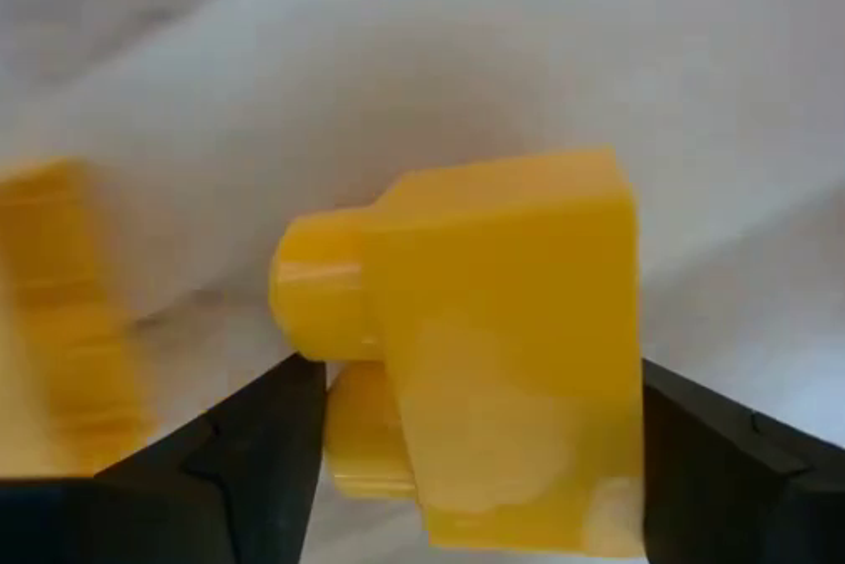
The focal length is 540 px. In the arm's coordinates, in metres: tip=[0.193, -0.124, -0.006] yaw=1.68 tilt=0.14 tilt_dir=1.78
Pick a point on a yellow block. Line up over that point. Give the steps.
Yellow block: pixel (499, 345)
Spot straight below the gripper: (468, 368)
Offset right in the image ~ -0.002 m
Offset up in the image ~ 0.019 m
Image right, in the arm's axes = (cos(yaw), sin(yaw)) = (cos(1.68), sin(1.68)) = (-0.109, 0.994)
Image up, in the arm's axes = (-sin(yaw), cos(yaw)) = (-0.994, -0.109)
Move = offset right * image right + offset up * image up = -0.002 * (-0.109, 0.994) + 0.019 * (-0.994, -0.109) = (-0.019, -0.004) m
New position = tip + move = (0.193, -0.124) + (-0.019, -0.004) = (0.174, -0.128) m
Length of the move = sqrt((-0.019)**2 + (-0.004)**2) = 0.019 m
Already lined up (within 0.02 m)? 0.019 < 0.02, so yes
